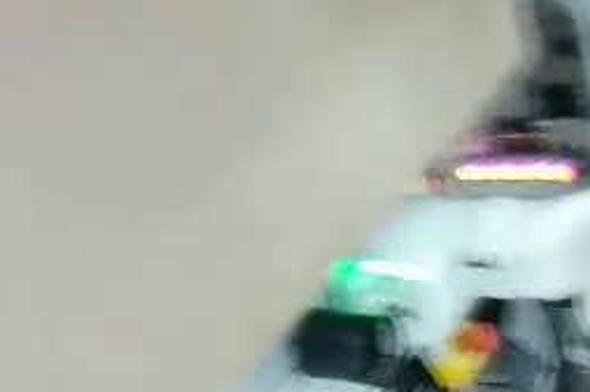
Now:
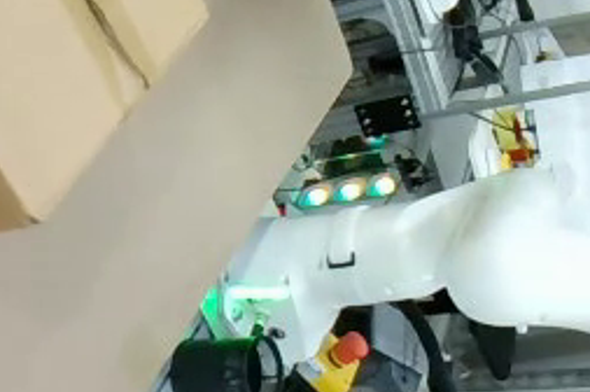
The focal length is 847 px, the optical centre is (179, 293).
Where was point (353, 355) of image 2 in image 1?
[479, 345]
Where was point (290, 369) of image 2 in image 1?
[408, 351]
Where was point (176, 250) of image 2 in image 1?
[307, 220]
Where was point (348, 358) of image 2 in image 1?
[475, 347]
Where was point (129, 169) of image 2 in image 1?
[269, 133]
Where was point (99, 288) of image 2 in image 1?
[222, 250]
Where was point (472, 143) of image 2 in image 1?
out of view
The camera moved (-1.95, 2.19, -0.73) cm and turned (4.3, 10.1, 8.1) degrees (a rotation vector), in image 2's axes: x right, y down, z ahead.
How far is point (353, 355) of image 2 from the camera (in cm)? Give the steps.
Same point in image 1: (479, 345)
Lens distortion: too large to triangulate
Estimated depth ~ 111.2 cm
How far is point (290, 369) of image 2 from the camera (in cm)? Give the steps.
Same point in image 1: (408, 351)
Lens distortion: too large to triangulate
Estimated depth ~ 107.7 cm
